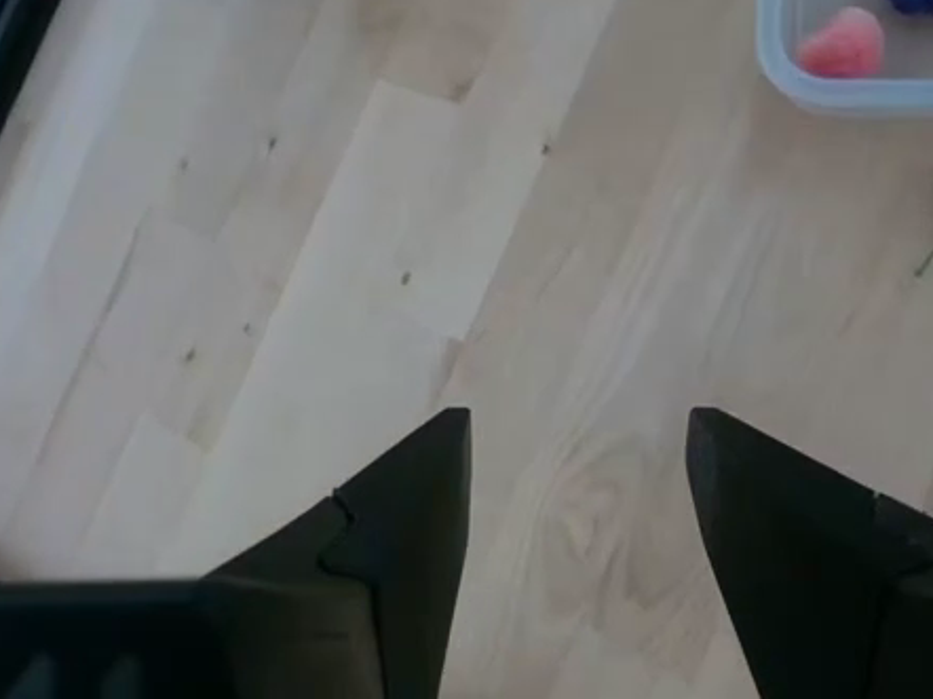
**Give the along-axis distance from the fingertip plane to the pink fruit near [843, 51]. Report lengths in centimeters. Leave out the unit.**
17.0

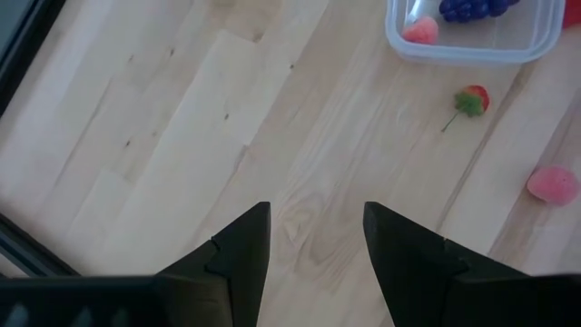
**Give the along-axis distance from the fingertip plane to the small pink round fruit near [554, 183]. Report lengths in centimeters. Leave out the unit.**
11.3

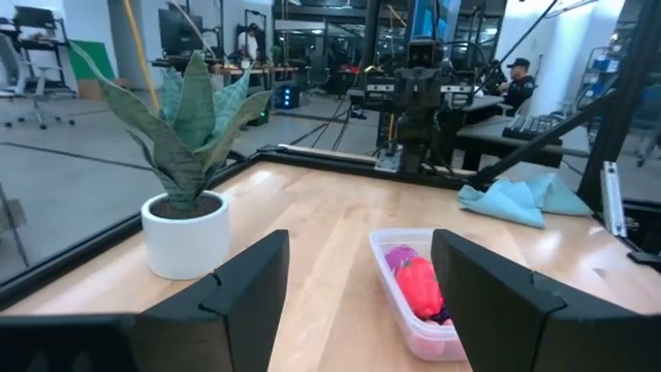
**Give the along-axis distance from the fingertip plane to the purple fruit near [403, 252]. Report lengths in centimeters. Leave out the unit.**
23.6

